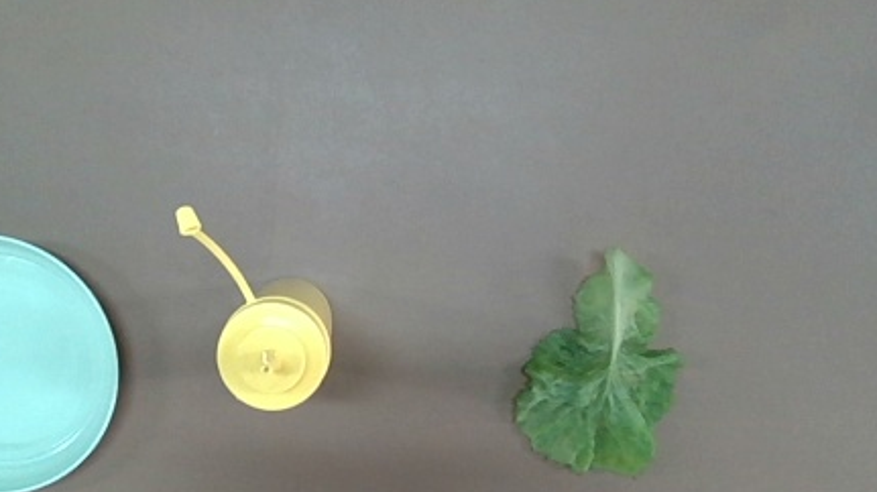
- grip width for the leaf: 10.7 cm
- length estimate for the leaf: 15.9 cm
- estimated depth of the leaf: 58.1 cm
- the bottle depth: 43.4 cm
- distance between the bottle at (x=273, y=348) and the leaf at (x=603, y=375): 27.3 cm
